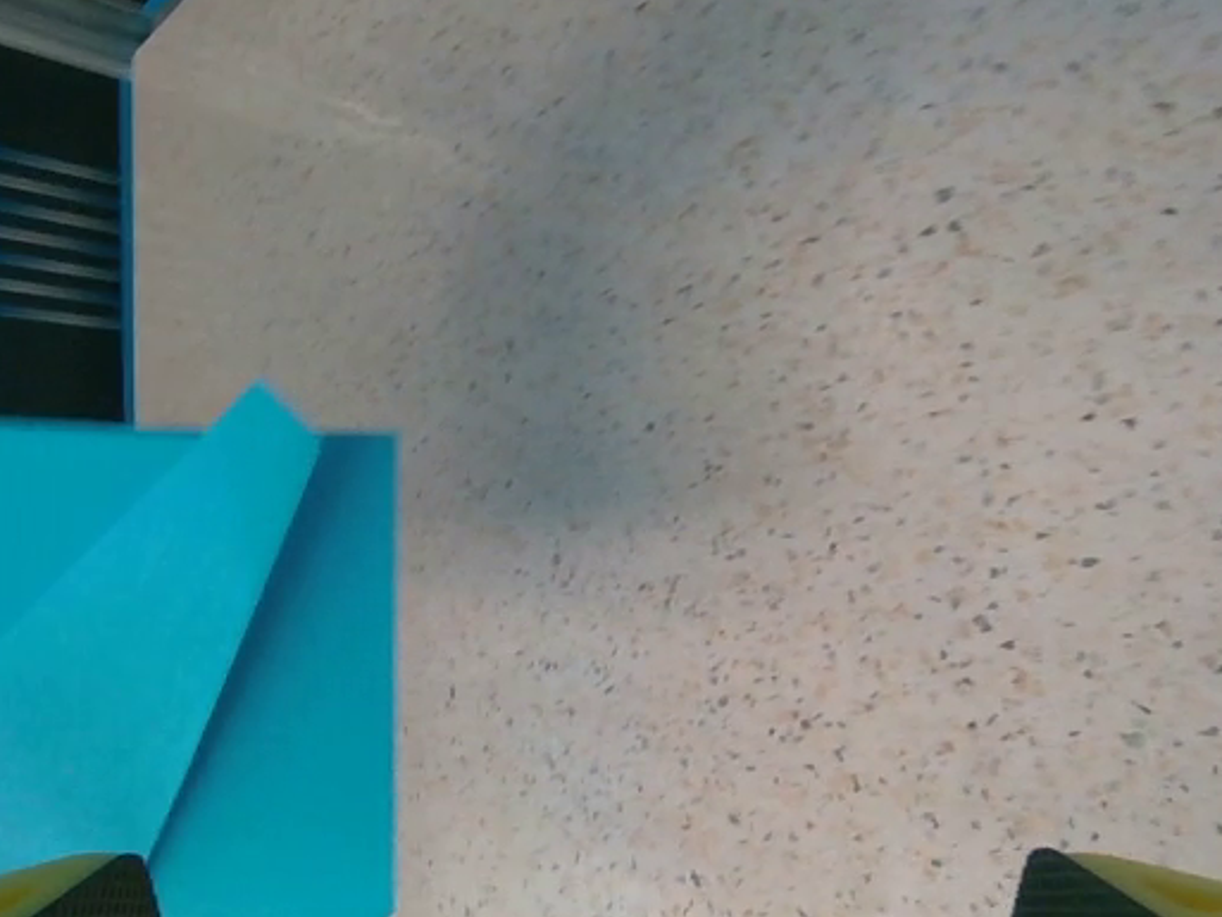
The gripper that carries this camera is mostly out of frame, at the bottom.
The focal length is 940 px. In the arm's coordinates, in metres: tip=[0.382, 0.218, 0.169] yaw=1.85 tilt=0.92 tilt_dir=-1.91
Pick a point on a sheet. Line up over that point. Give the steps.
Sheet: at (117, 737)
Where the gripper would land: (1122, 719)
Error right in the picture ≈ -0.117 m
Error up in the picture ≈ 0.003 m
Picture right, in the arm's axes = (cos(yaw), sin(yaw)) = (cos(1.85), sin(1.85)) = (-0.276, 0.961)
Picture up, in the arm's axes = (-sin(yaw), cos(yaw)) = (-0.961, -0.276)
Move = error right × picture right + error up × picture up = -0.117 × (-0.276, 0.961) + 0.003 × (-0.961, -0.276) = (0.029, -0.113) m
Goal = tip + move = (0.382, 0.218) + (0.029, -0.113) = (0.411, 0.105) m
Length of the move = √(0.029² + (-0.113)²) = 0.117 m
Lined up before the move (within 0.02 m)? 0.117 ≥ 0.02, so no
